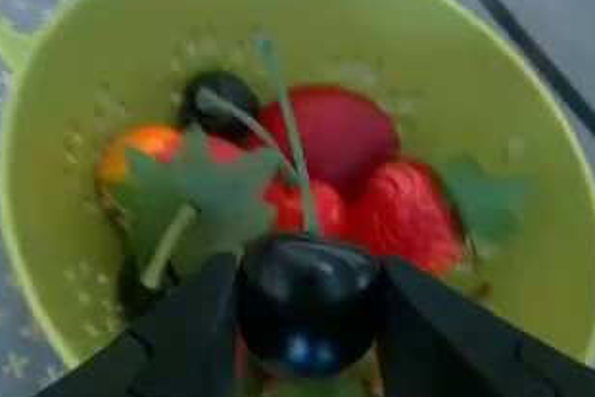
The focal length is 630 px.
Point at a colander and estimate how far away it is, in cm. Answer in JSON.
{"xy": [164, 20], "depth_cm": 18.3}
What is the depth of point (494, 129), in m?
0.191
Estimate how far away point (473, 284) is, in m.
0.175
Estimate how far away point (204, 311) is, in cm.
8.1
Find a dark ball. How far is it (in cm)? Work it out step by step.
Location: (309, 288)
Opposite edges: (309, 236), (309, 376)
Size in the image = 376 - 236 = 140 px
Physical size ~ 2.1 cm
Depth = focal length * physical size / size in the image = 630 * 2.1 / 140 = 9.4 cm
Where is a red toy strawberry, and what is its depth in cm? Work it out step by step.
Location: (404, 225)
Opposite edges: (359, 195), (459, 229)
Size in the image = sqrt((459 - 359)**2 + (229 - 195)**2) = 106 px
Physical size ~ 2.8 cm
Depth = focal length * physical size / size in the image = 630 * 2.8 / 106 = 16.6 cm
